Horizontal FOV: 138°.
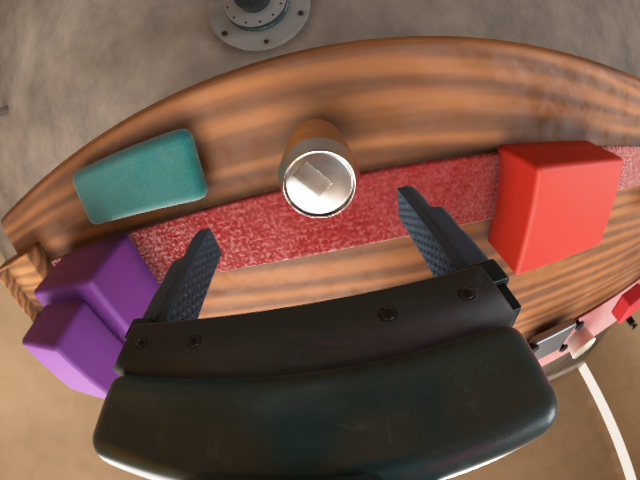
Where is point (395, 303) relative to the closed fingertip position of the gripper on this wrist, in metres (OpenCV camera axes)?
(0.028, 0.026, -0.091)

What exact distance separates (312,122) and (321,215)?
0.106 meters

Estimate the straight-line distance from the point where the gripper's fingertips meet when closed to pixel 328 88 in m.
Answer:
0.180

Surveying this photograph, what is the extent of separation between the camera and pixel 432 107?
10.22 inches

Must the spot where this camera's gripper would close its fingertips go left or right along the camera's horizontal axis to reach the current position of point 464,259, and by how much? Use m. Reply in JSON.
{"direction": "right", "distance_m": 0.060}

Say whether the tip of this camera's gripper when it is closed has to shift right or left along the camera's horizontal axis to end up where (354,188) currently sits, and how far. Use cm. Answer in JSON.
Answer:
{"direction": "right", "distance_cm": 3.3}

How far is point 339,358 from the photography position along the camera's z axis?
2.04 inches

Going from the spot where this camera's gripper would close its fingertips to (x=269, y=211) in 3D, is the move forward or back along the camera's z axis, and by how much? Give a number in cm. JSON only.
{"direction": "forward", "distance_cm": 16.2}

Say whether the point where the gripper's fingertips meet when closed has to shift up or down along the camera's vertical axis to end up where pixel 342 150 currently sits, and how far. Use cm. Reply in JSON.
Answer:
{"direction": "up", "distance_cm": 5.0}

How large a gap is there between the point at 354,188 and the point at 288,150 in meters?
0.053

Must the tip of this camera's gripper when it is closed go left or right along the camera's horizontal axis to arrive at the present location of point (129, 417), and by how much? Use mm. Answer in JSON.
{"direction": "left", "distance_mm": 36}

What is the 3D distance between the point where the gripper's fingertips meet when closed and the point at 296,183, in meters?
0.038

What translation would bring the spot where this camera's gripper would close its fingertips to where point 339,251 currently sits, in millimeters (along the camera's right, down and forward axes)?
(37, 26, 215)

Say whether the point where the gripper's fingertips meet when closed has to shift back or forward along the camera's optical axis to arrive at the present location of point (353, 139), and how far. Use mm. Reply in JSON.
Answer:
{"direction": "forward", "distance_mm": 130}

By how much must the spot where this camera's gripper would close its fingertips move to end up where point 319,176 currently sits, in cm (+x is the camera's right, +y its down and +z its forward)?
(0.9, -3.2, 2.2)

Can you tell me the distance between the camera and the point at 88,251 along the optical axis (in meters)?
0.314

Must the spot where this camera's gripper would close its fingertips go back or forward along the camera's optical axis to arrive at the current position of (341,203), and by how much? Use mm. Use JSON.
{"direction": "forward", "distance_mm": 35}

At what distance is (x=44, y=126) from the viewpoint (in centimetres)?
80.8

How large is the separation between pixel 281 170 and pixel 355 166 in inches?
2.03

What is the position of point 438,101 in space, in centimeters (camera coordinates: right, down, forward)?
(13.6, -15.9, 25.5)
